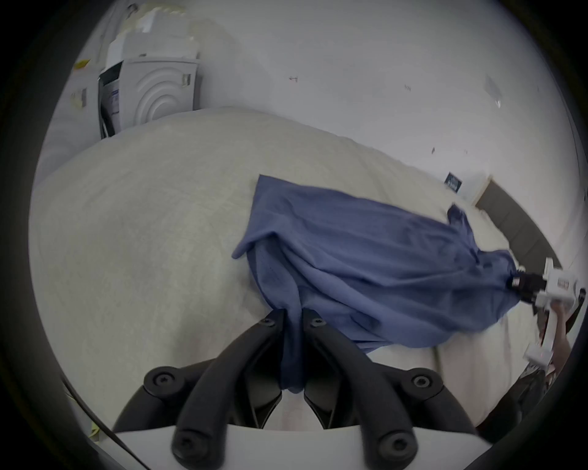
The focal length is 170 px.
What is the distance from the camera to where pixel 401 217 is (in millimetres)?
259

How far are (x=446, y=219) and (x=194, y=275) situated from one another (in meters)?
0.57

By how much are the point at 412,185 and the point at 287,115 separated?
815mm

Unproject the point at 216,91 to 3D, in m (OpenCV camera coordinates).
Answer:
(-0.514, -0.948, 0.804)

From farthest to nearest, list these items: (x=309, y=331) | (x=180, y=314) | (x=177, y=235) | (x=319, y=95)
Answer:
(x=319, y=95) > (x=177, y=235) > (x=180, y=314) > (x=309, y=331)

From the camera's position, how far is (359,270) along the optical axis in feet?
0.52

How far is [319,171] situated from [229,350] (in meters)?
0.31

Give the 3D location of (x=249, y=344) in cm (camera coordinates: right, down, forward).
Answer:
(-2.0, 4.9, 6.6)

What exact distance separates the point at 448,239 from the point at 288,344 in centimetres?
35.0

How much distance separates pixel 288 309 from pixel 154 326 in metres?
0.10

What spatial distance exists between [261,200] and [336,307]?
14.4cm

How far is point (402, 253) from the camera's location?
0.20 metres

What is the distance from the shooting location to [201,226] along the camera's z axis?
0.522ft

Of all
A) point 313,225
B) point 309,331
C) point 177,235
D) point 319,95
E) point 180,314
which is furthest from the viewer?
point 319,95

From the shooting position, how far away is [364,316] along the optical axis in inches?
5.06

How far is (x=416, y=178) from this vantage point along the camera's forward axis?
23.47 inches

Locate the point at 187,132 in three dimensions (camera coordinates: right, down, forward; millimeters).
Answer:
(-279, -269, 346)

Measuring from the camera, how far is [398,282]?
158 millimetres

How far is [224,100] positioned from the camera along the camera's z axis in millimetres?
847

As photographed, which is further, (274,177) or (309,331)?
(274,177)

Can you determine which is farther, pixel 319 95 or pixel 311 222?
pixel 319 95

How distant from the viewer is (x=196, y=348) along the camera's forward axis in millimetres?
88
